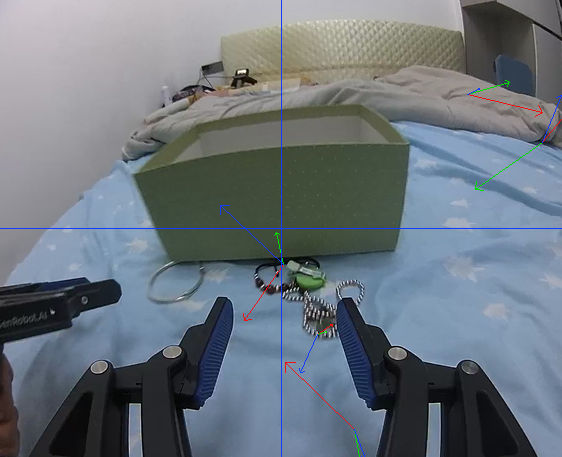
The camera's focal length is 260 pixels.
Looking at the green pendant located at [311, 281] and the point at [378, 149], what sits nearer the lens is the point at [378, 149].
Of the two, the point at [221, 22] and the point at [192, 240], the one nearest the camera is the point at [192, 240].
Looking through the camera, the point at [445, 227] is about 24.3 cm away.
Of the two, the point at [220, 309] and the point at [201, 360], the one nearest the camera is the point at [201, 360].
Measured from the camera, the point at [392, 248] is 22.8 cm away.
